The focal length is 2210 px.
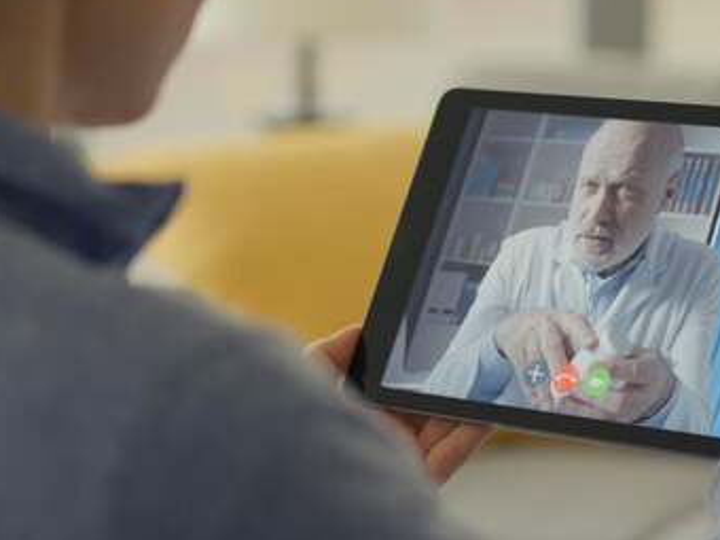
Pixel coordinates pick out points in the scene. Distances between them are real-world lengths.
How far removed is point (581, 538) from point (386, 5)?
1533mm

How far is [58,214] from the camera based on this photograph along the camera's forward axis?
78cm

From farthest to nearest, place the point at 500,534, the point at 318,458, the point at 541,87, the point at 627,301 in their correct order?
the point at 541,87 > the point at 500,534 > the point at 627,301 > the point at 318,458

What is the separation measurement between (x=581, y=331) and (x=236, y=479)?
681 mm

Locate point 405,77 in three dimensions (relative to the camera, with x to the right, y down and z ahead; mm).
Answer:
(94, -398, 4572)

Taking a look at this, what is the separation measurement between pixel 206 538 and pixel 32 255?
113 mm

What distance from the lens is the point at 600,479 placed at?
107 inches

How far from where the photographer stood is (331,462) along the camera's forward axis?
70cm

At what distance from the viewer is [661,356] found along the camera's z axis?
1332 mm

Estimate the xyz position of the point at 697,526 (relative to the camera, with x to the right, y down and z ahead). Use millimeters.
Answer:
(382, 290, 2506)

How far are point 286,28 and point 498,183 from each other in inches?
93.7

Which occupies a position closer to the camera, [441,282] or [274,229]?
[441,282]

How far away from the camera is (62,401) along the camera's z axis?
0.68m

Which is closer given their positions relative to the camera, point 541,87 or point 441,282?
point 441,282

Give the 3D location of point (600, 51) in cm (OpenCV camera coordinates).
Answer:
(46, -42, 426)

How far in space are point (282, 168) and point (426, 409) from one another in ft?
5.13

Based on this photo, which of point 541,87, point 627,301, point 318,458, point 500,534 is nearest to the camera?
point 318,458

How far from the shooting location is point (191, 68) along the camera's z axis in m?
4.63

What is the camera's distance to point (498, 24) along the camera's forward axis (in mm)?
4475

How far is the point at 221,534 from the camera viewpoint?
0.68 m

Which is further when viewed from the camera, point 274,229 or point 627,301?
point 274,229

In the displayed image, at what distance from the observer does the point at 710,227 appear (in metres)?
1.37

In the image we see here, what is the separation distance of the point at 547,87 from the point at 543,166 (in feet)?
5.24
